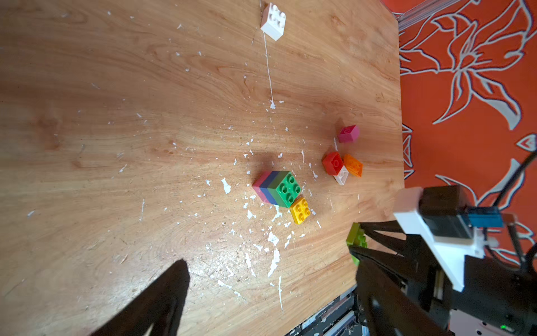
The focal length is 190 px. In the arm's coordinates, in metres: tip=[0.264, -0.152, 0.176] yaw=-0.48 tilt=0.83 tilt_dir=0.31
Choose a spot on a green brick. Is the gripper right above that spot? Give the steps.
Green brick: at (284, 188)
Where the gripper would land: (188, 218)
Gap right in the picture ≈ 0.096 m
Gap up in the picture ≈ 0.032 m
Picture right, in the arm's axes = (cos(yaw), sin(yaw)) = (cos(-0.48), sin(-0.48)) = (0.887, -0.462)
Picture up, in the arm's axes = (-sin(yaw), cos(yaw)) = (0.462, 0.887)
Move = gap right × picture right + gap up × picture up = 0.096 × (0.887, -0.462) + 0.032 × (0.462, 0.887) = (0.100, -0.016) m
Goal = tip + move = (0.264, -0.152) + (0.100, -0.016) = (0.364, -0.168) m
Distance to move = √(0.100² + (-0.016)²) = 0.101 m
Lined up (within 0.02 m)? 0.101 ≥ 0.02, so no
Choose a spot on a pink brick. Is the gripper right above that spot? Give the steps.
Pink brick: at (349, 133)
Where the gripper would land: (188, 218)
Gap right in the picture ≈ 0.294 m
Gap up in the picture ≈ 0.130 m
Picture right, in the arm's axes = (cos(yaw), sin(yaw)) = (cos(-0.48), sin(-0.48)) = (0.887, -0.462)
Picture up, in the arm's axes = (-sin(yaw), cos(yaw)) = (0.462, 0.887)
Move = gap right × picture right + gap up × picture up = 0.294 × (0.887, -0.462) + 0.130 × (0.462, 0.887) = (0.321, -0.021) m
Goal = tip + move = (0.264, -0.152) + (0.321, -0.021) = (0.585, -0.173) m
Distance to move = √(0.321² + (-0.021)²) = 0.322 m
Lined up (within 0.02 m)? 0.322 ≥ 0.02, so no
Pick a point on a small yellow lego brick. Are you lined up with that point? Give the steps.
Small yellow lego brick: at (301, 211)
Where the gripper would land: (188, 218)
Gap right in the picture ≈ 0.173 m
Gap up in the picture ≈ -0.007 m (measured parallel to the ground, though from here the point appears above the landing spot)
Picture right, in the arm's axes = (cos(yaw), sin(yaw)) = (cos(-0.48), sin(-0.48)) = (0.887, -0.462)
Picture up, in the arm's axes = (-sin(yaw), cos(yaw)) = (0.462, 0.887)
Move = gap right × picture right + gap up × picture up = 0.173 × (0.887, -0.462) + (-0.007) × (0.462, 0.887) = (0.150, -0.086) m
Goal = tip + move = (0.264, -0.152) + (0.150, -0.086) = (0.414, -0.238) m
Distance to move = √(0.150² + (-0.086)²) = 0.173 m
Lined up (within 0.02 m)? 0.173 ≥ 0.02, so no
